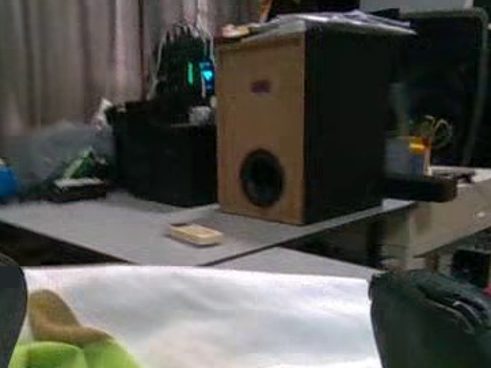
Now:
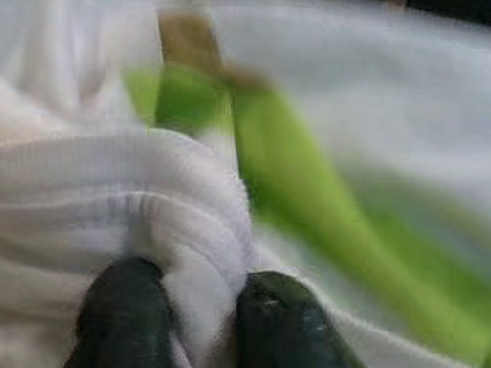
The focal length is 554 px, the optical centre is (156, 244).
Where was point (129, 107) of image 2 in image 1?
hidden
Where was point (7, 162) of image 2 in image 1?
out of view
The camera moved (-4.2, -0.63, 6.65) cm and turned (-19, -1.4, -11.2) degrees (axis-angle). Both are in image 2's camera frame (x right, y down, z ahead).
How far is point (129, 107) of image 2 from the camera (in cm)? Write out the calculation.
Match in image 1: hidden, so can't triangulate
Depth ≈ 11.8 cm
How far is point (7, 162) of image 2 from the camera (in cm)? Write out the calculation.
Match in image 1: out of view, so can't triangulate
Depth ≈ 9.9 cm
